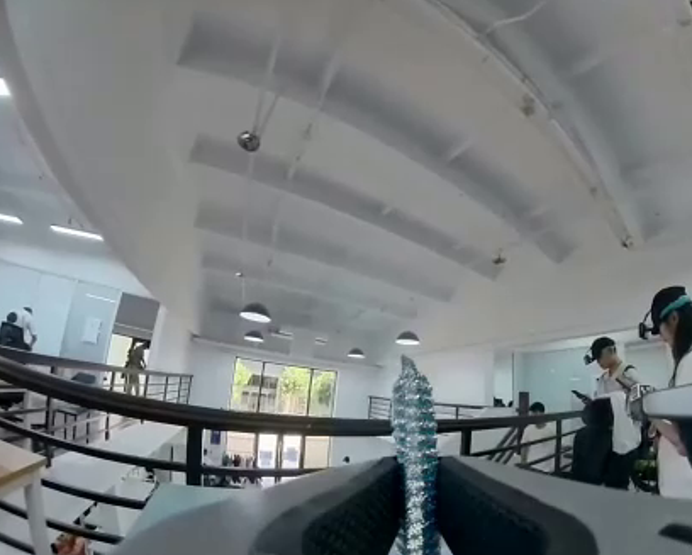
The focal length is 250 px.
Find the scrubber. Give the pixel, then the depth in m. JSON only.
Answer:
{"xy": [412, 472], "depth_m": 0.079}

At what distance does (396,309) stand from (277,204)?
395.8 cm

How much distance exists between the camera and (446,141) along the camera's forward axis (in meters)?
2.750

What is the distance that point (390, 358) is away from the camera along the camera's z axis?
6841 mm

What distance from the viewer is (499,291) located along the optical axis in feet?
15.882

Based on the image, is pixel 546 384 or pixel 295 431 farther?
pixel 546 384

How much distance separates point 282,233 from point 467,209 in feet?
10.759

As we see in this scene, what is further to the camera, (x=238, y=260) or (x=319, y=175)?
(x=238, y=260)

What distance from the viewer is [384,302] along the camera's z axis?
648.0 cm

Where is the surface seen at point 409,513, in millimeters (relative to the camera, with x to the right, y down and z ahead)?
(20, 93, 73)

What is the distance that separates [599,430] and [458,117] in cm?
305.0

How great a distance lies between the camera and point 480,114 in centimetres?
232.2

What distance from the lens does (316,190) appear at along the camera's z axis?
3.877m

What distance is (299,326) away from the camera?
283.34 inches

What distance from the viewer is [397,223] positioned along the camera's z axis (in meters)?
4.215

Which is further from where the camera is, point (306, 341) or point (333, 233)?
point (306, 341)

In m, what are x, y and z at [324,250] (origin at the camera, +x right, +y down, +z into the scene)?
(-0.418, -0.535, 5.217)

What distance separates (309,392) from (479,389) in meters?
4.406
